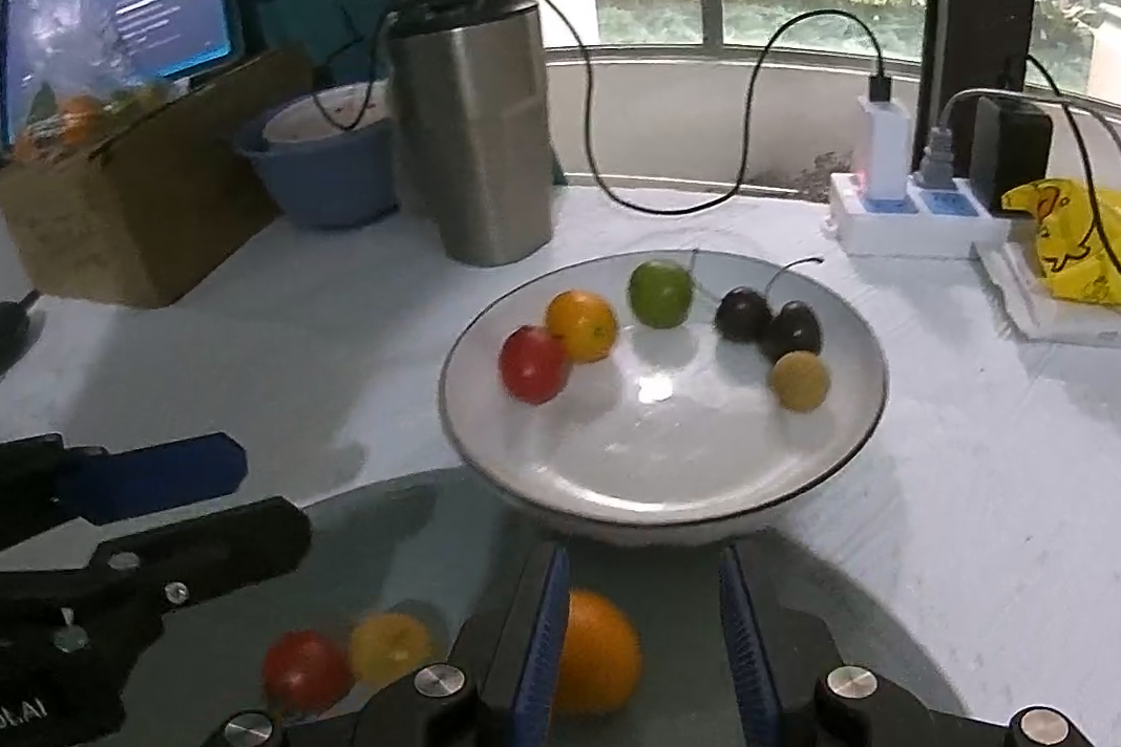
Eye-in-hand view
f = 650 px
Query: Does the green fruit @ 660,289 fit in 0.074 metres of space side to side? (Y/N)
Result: Y.
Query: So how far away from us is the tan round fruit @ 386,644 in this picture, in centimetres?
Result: 17.0 centimetres.
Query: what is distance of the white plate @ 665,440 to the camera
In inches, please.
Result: 10.1 inches.
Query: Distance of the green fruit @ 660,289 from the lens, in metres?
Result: 0.301 metres.
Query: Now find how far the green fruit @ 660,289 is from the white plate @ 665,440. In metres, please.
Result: 0.081 metres.
